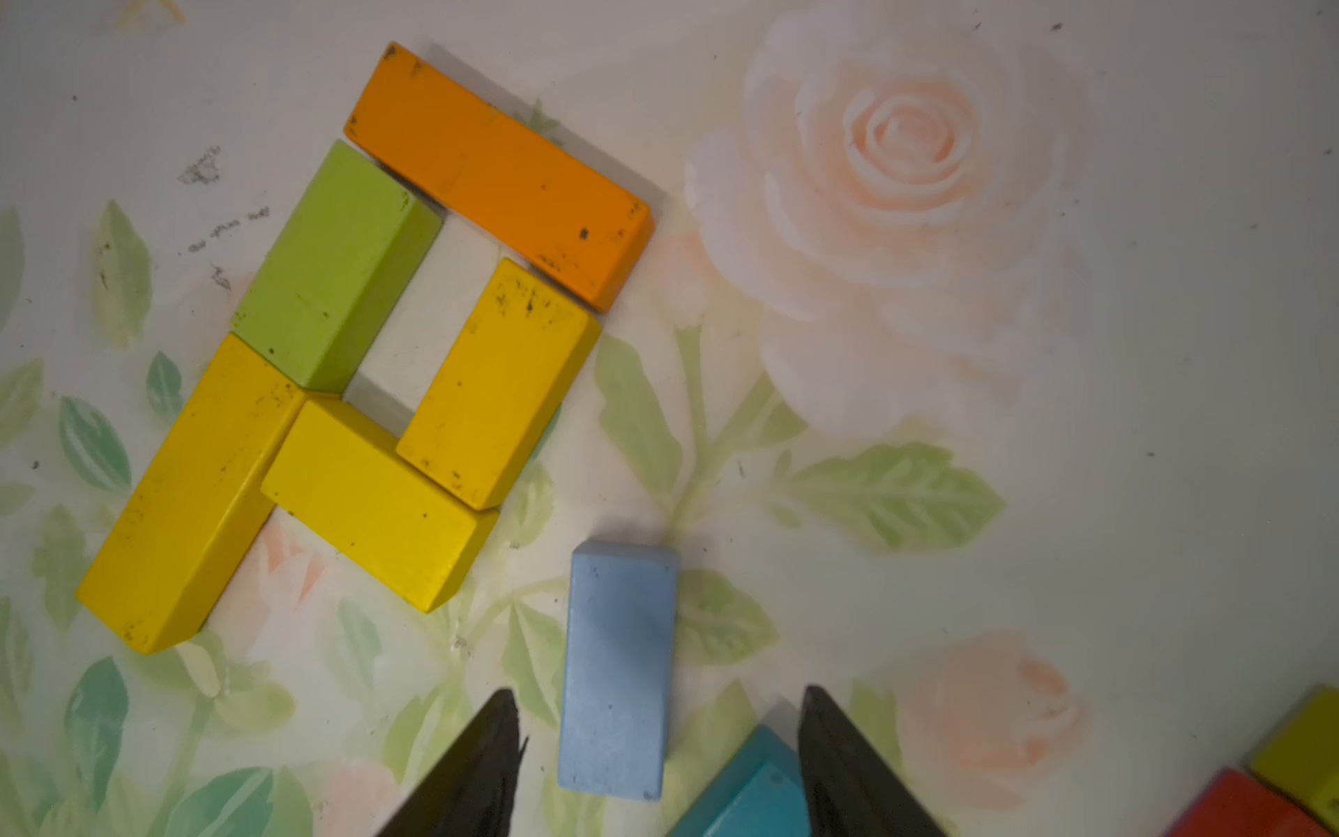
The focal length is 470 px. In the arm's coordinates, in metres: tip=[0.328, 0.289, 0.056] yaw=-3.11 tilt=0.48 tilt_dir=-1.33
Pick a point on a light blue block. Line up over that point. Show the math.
Light blue block: pixel (625, 579)
Where the gripper would land: (673, 638)
Gap right in the picture: about -0.013 m
Gap up in the picture: about 0.014 m
Picture right, in the arm's axes = (cos(yaw), sin(yaw)) = (cos(-3.11), sin(-3.11)) = (-1.000, -0.032)
Picture up, in the arm's axes = (-sin(yaw), cos(yaw)) = (0.032, -1.000)
Move = gap right * picture right + gap up * picture up = -0.013 * (-1.000, -0.032) + 0.014 * (0.032, -1.000) = (0.013, -0.014) m
Target = tip + move = (0.328, 0.289) + (0.013, -0.014) = (0.341, 0.275) m
Length of the move = sqrt(0.013^2 + (-0.014)^2) = 0.019 m
Lined up to begin with (within 0.02 m)? 0.019 < 0.02, so yes
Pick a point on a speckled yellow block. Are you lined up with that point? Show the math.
Speckled yellow block: pixel (197, 510)
Where the gripper would land: (673, 638)
Gap right in the picture: about -0.143 m
Gap up in the picture: about 0.030 m
Picture right, in the arm's axes = (cos(yaw), sin(yaw)) = (cos(-3.11), sin(-3.11)) = (-1.000, -0.032)
Picture up, in the arm's axes = (-sin(yaw), cos(yaw)) = (0.032, -1.000)
Move = gap right * picture right + gap up * picture up = -0.143 * (-1.000, -0.032) + 0.030 * (0.032, -1.000) = (0.144, -0.025) m
Target = tip + move = (0.328, 0.289) + (0.144, -0.025) = (0.472, 0.264) m
Length of the move = sqrt(0.144^2 + (-0.025)^2) = 0.146 m
Lined up (within 0.02 m)? 0.146 >= 0.02, so no
